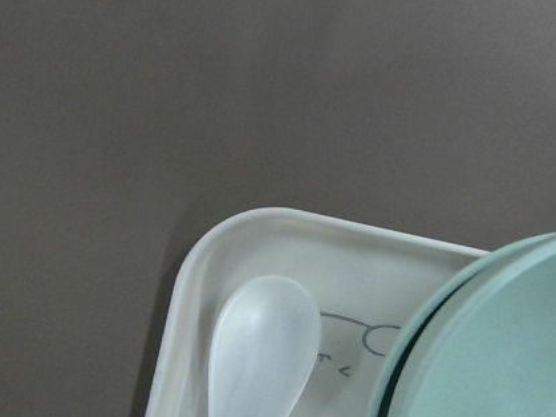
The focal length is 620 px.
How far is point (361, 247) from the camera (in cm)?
22.6
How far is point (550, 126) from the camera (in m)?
0.24
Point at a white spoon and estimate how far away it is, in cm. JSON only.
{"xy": [264, 348], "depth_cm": 21.1}
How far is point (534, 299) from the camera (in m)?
0.18
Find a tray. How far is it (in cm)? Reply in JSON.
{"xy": [366, 275], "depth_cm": 22.8}
